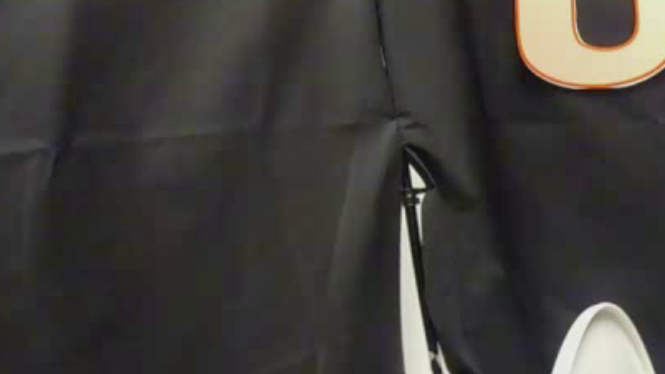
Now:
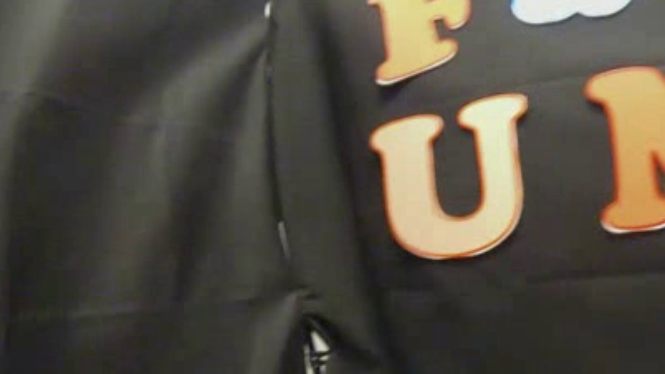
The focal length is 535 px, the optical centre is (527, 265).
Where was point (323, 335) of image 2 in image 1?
[422, 169]
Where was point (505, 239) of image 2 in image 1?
[658, 73]
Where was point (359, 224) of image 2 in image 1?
[472, 56]
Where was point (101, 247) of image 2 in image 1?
[188, 56]
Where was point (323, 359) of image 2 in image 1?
[418, 197]
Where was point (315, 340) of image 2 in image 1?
[412, 174]
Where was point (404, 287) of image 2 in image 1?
[527, 119]
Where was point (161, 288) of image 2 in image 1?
[255, 108]
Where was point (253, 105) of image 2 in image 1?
out of view
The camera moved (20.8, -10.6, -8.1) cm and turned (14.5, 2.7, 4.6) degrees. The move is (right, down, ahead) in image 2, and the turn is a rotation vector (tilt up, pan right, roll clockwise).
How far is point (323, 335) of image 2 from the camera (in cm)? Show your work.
Match in image 1: (422, 169)
Lens distortion: too large to triangulate
Depth by eye ≈ 118.3 cm
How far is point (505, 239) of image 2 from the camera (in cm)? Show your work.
Match in image 1: (658, 73)
Lens distortion: too large to triangulate
Depth by eye ≈ 103.7 cm
